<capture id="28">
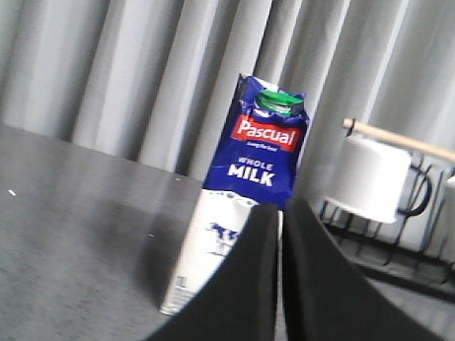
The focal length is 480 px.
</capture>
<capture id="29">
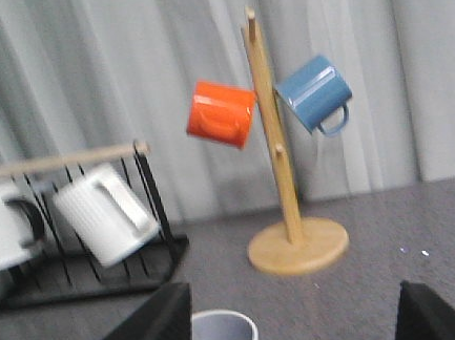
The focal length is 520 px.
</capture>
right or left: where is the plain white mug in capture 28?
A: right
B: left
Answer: A
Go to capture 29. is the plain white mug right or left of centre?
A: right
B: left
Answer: B
